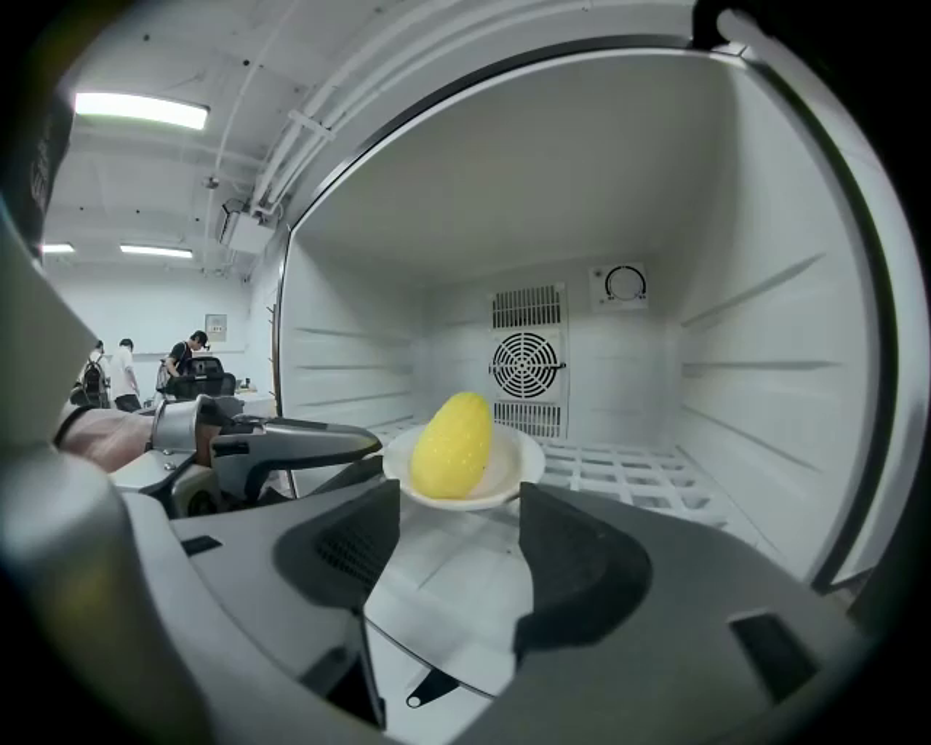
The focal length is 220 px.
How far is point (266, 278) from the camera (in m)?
2.152
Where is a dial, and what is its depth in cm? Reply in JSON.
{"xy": [624, 283], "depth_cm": 20.3}
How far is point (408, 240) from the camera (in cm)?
21.8
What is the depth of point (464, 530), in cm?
29.6
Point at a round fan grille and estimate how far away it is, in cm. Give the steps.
Location: (527, 363)
Endpoints: (501, 341), (548, 388)
Apparent size = √((548 − 501)² + (388 − 341)²) = 66 px
Physical size ≈ 8.3 cm
Depth = focal length × physical size ÷ apparent size = 220 × 8.3 ÷ 66 = 27.7 cm
